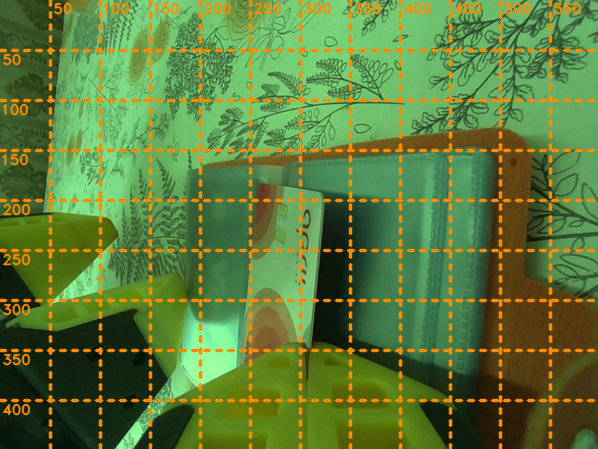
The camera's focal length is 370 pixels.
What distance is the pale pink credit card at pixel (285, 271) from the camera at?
~100 mm

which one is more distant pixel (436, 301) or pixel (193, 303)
pixel (193, 303)

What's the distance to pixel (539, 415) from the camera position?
~70 mm

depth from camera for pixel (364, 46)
~115 mm

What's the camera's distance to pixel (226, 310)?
~138 mm

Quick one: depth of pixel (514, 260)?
~71 mm

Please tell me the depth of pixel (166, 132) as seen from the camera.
~224 mm

